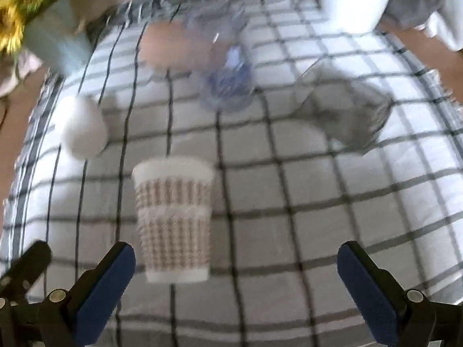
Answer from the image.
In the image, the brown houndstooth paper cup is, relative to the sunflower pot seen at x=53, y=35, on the right.
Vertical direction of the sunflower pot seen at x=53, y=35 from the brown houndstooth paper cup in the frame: up
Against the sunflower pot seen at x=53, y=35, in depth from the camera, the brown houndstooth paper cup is closer.
